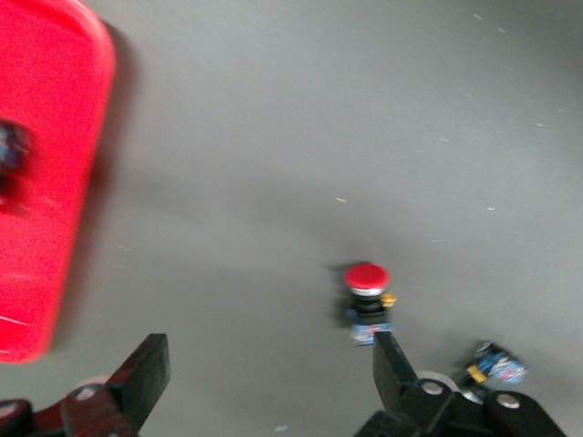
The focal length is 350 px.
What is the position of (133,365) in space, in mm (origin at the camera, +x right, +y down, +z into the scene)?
(-56, 50, 122)

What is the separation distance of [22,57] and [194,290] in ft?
0.791

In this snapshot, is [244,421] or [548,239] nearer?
[548,239]

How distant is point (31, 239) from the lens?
32.6cm

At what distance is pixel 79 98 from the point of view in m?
0.285

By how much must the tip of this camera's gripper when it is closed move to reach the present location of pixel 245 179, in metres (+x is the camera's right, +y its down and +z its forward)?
(-0.033, -0.100, 0.152)

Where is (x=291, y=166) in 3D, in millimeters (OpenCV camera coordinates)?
(-3, -50, 314)

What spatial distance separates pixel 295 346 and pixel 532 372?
0.276 m

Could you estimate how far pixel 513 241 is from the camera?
13.60 inches

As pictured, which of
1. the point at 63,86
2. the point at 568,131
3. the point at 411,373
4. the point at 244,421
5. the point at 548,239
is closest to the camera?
the point at 411,373

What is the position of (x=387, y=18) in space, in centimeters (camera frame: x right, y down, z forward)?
(7.3, -16.0, 27.5)

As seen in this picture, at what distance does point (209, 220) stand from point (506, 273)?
0.986 feet

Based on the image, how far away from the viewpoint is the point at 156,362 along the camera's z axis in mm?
138

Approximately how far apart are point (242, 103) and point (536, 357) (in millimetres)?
417

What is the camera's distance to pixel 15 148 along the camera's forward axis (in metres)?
0.284

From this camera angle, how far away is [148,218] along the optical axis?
0.326 meters

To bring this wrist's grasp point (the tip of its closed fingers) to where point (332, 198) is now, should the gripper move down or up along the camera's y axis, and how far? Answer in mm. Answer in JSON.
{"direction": "up", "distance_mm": 84}

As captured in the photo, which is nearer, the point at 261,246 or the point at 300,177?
the point at 300,177

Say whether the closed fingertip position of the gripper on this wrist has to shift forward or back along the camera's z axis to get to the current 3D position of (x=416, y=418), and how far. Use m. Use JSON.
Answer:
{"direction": "back", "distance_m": 0.074}

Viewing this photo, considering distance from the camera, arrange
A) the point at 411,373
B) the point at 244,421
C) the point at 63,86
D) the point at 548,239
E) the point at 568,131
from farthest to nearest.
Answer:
the point at 244,421 > the point at 548,239 > the point at 568,131 > the point at 63,86 > the point at 411,373

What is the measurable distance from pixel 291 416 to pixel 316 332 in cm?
12.2

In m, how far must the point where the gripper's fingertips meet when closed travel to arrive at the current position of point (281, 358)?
0.238

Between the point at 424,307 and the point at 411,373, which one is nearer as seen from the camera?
the point at 411,373

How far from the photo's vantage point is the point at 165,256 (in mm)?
340

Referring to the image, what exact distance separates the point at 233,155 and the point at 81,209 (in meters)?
0.150

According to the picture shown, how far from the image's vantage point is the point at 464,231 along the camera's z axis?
340 mm

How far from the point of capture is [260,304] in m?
0.362
